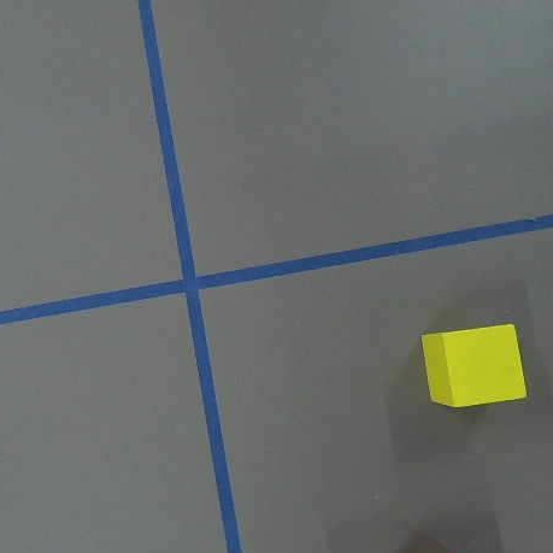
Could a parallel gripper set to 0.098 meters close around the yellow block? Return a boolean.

true

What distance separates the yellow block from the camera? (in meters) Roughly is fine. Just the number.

0.37

